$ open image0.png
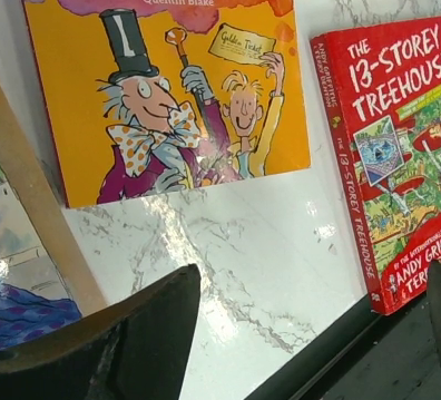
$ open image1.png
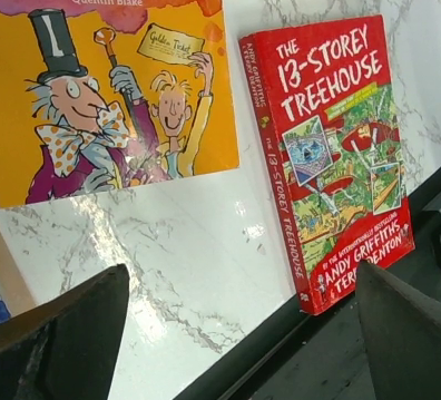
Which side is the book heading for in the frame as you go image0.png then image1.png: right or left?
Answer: Left
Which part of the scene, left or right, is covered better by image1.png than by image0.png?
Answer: Right
